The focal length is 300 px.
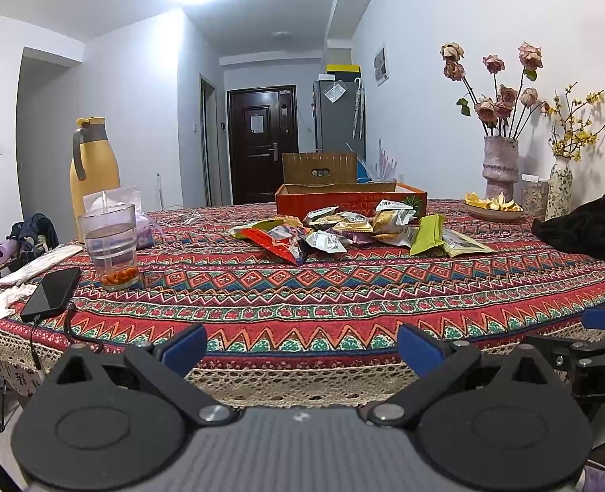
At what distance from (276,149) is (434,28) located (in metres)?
3.812

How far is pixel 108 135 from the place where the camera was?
2.576 meters

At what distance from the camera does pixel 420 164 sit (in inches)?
69.31

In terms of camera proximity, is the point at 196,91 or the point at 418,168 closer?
the point at 418,168

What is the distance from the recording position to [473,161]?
1.145m

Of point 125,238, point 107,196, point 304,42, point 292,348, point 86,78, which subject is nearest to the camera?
point 292,348

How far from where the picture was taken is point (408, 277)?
0.353m

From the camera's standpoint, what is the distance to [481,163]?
42.85 inches

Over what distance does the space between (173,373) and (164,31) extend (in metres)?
3.517

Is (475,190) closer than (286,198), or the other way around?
(286,198)

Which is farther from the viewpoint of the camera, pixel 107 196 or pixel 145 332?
pixel 107 196

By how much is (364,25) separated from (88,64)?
10.364 feet

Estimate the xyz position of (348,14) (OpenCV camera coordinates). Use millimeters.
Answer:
(505, -2552, 2530)

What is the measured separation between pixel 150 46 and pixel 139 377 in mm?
3503

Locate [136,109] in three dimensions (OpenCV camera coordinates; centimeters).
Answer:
(-172.3, -143.3, 252.6)

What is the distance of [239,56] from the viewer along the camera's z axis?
406.7 centimetres

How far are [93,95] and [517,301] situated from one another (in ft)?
12.477

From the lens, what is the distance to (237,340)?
9.40 inches

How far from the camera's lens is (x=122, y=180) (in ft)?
8.959

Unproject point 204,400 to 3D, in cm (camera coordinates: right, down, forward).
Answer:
(-2.3, 3.7, 6.2)

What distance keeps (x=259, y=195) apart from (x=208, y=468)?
5078mm

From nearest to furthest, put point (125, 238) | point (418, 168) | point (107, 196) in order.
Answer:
1. point (125, 238)
2. point (107, 196)
3. point (418, 168)

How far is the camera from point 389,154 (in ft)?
7.773
